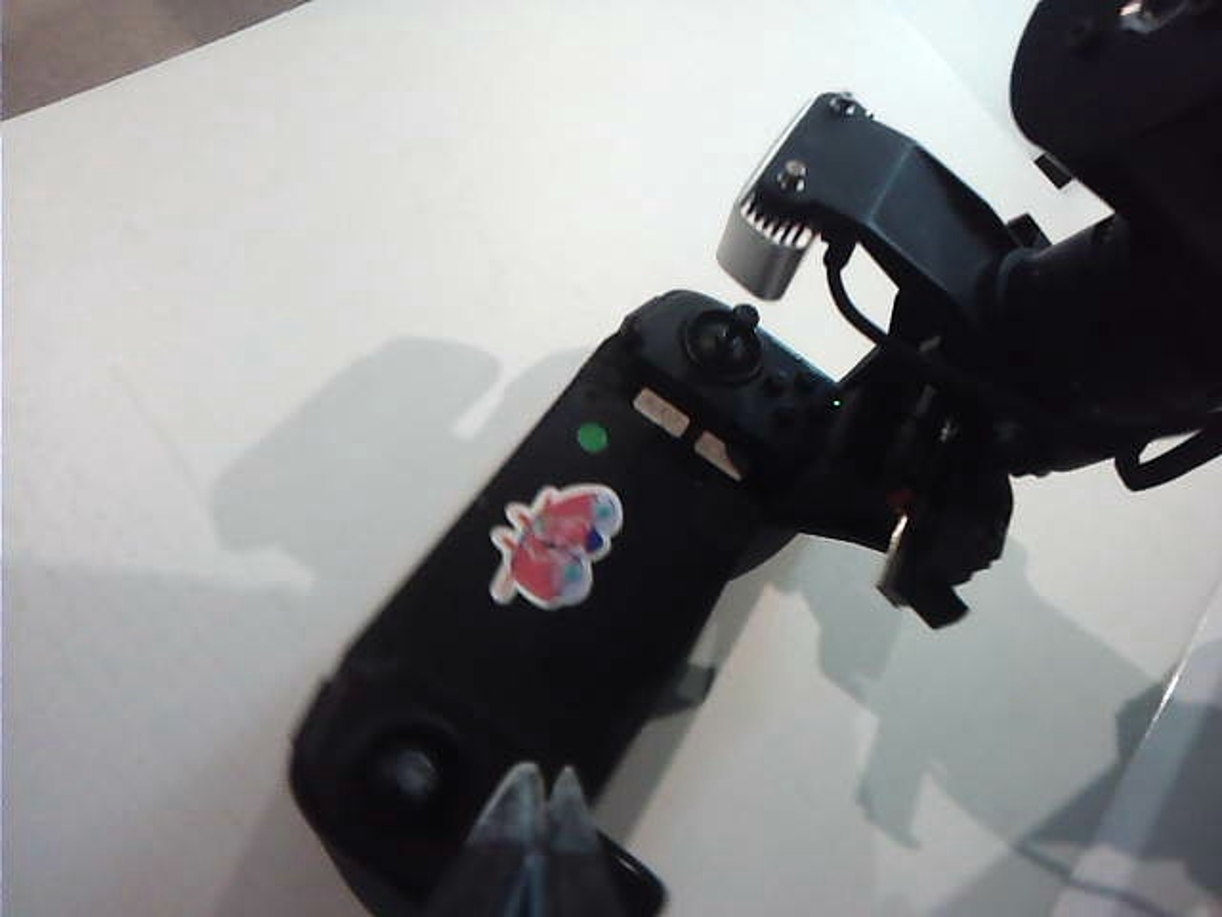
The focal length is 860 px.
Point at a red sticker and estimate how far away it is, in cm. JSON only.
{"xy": [556, 545], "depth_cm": 26.5}
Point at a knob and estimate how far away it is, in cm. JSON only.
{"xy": [405, 774], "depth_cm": 21.6}
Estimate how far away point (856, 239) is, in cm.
22.8
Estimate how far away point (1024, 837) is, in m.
0.322
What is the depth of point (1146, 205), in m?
0.195
